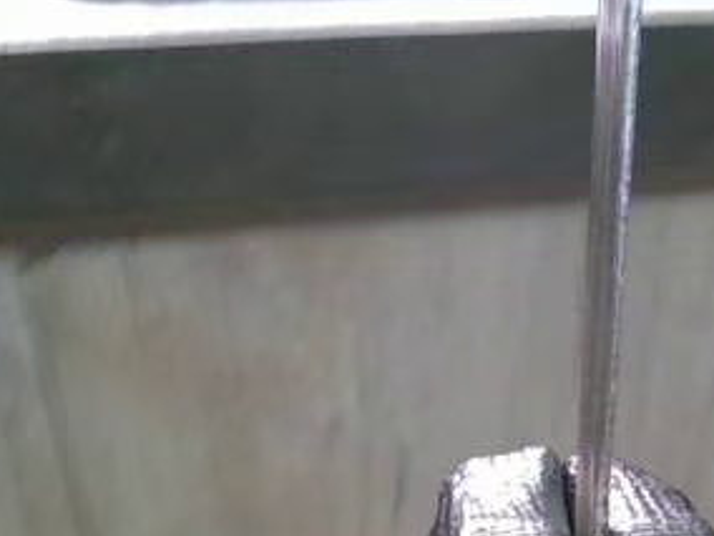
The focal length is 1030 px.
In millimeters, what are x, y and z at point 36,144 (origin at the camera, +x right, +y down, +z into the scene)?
(-131, -49, 451)

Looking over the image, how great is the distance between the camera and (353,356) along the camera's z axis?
532 millimetres

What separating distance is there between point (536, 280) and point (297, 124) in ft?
0.493

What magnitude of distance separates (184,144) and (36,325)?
0.390 feet

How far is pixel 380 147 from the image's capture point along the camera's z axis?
470 millimetres

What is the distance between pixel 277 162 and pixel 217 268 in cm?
6.6

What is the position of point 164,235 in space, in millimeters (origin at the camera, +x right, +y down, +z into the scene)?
(-87, -14, 486)

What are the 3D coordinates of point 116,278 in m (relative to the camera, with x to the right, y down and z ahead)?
(-0.111, 0.006, 0.496)

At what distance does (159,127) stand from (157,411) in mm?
154

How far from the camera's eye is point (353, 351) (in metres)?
0.530

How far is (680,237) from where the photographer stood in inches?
20.72

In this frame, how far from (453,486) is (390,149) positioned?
39.6 centimetres

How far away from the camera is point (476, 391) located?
1.809 ft

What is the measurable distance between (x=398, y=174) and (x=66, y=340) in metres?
0.178

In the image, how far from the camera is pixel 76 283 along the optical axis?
49.5 centimetres

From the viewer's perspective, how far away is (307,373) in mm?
533

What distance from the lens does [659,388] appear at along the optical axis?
1.865ft

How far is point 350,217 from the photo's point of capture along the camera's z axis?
1.619 ft
